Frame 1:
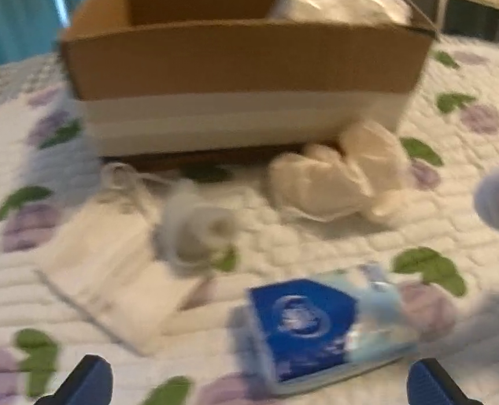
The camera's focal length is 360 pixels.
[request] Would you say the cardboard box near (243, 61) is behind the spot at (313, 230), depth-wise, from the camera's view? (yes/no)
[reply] No
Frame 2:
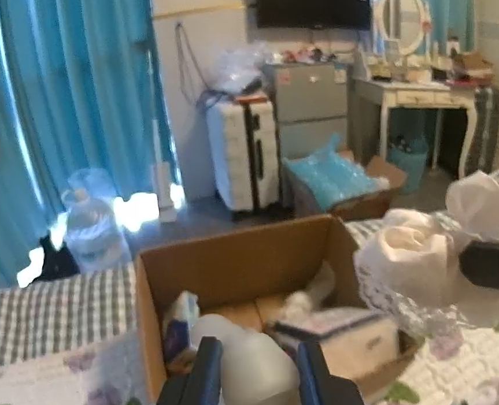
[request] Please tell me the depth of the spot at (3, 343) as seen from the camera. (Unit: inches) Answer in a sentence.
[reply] That's 15.0 in.
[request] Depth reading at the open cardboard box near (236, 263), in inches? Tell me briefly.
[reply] Roughly 15.2 in.
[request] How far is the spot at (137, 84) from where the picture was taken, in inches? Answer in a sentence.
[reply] The depth is 78.0 in.
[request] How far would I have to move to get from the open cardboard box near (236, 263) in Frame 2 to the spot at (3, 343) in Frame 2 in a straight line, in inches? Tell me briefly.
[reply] Straight line: 13.8 in.
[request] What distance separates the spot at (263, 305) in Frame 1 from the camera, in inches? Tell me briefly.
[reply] Around 6.3 in.
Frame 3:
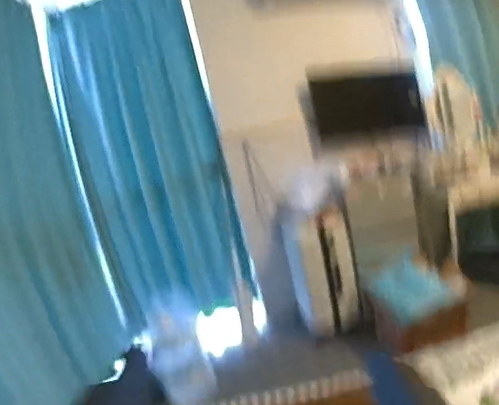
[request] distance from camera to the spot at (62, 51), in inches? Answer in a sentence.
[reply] That's 78.2 in.
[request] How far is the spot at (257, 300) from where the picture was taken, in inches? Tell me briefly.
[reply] 87.3 in from the camera.
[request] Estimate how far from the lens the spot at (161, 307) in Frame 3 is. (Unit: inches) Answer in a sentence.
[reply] That's 81.1 in.
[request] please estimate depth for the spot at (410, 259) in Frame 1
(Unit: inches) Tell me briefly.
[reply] Roughly 7.8 in from the viewpoint.
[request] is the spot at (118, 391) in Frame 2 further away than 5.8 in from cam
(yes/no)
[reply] Yes
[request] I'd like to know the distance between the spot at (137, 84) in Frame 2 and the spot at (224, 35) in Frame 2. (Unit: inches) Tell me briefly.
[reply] About 23.0 in.
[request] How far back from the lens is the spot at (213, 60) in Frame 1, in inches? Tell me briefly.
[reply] Estimated at 7.1 in.
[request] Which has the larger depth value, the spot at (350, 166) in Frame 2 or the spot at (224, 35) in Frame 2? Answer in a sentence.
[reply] I think the spot at (224, 35) in Frame 2.
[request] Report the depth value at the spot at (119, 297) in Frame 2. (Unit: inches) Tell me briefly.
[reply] About 17.9 in.
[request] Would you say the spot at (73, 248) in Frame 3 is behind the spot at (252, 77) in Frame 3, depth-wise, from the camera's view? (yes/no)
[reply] No
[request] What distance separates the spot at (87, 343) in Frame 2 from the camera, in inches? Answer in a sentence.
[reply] It's roughly 15.2 in from the lens.
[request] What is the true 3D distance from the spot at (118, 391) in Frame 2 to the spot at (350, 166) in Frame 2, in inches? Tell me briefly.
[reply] 55.9 in or so.
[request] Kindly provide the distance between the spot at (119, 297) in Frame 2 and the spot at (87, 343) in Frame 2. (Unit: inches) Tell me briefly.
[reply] Just about 3.3 in.
